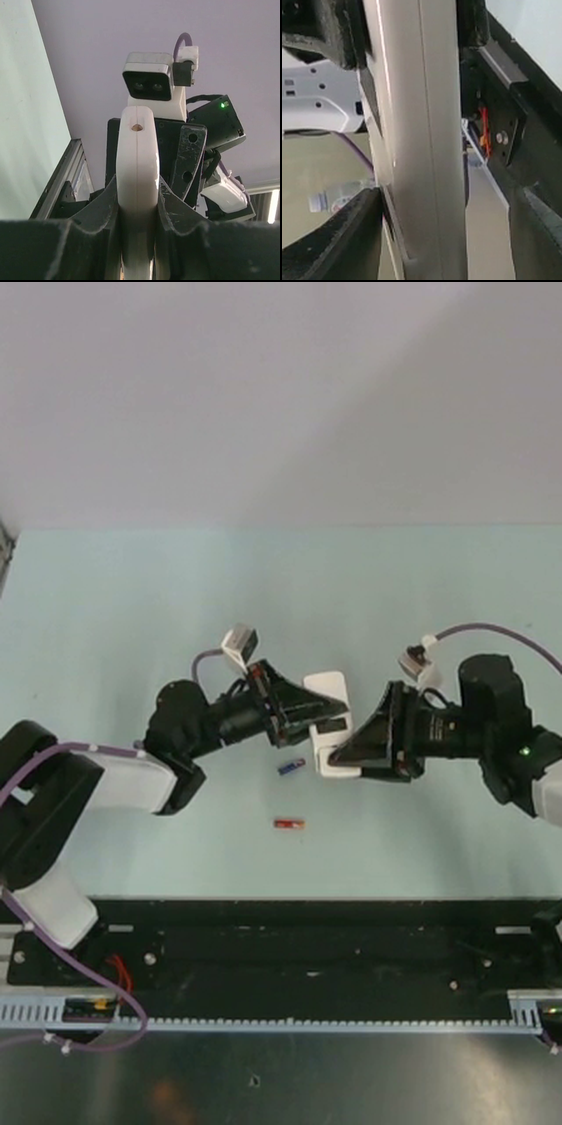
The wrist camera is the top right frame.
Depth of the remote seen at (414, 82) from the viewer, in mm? 95mm from the camera.
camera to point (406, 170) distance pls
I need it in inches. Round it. About 4in from the camera.
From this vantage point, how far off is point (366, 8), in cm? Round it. Roughly 9cm from the viewpoint.
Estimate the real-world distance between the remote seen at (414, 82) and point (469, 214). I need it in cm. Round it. 58cm
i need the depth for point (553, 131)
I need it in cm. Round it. About 43cm.
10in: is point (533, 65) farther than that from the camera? Yes
